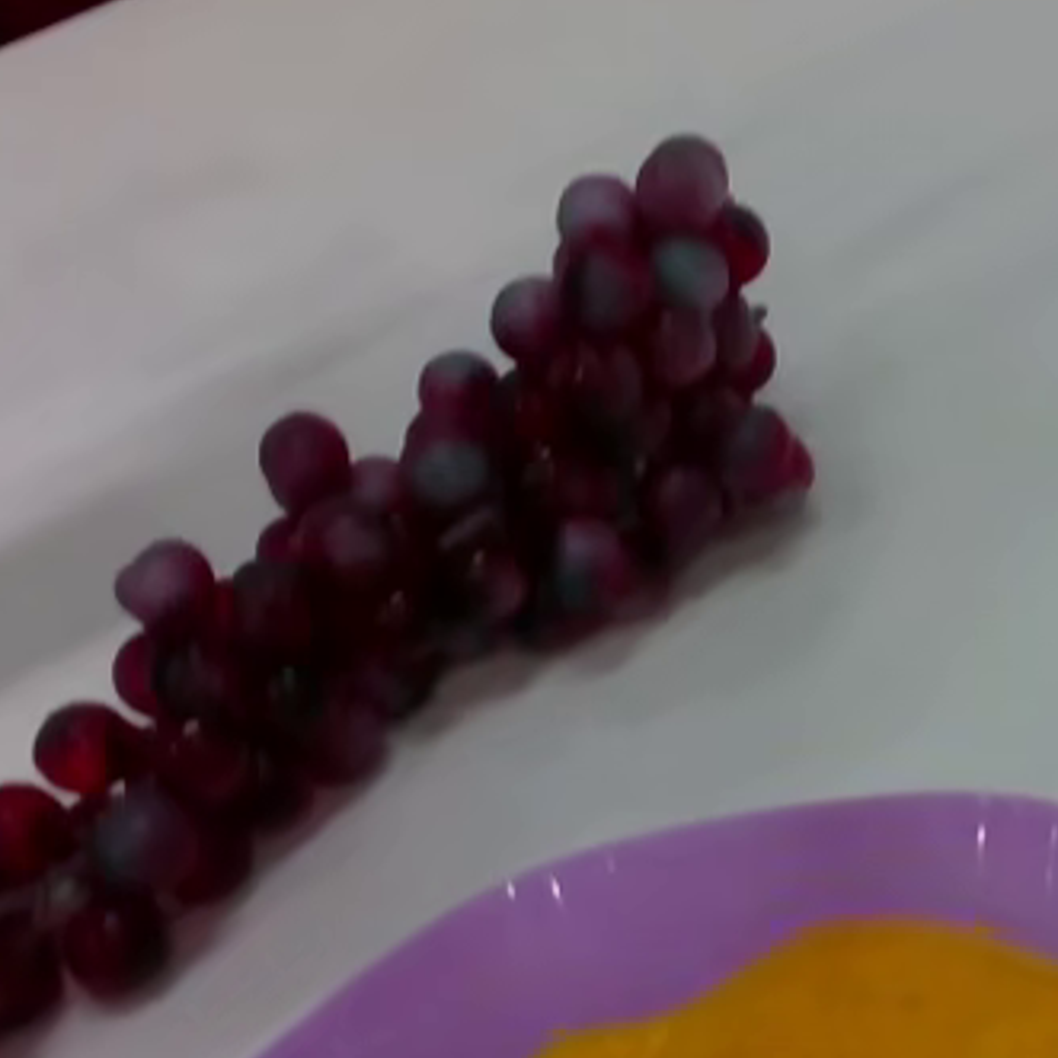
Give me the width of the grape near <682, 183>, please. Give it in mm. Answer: Just about 19 mm.
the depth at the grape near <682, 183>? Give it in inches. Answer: It's 16.4 in away.
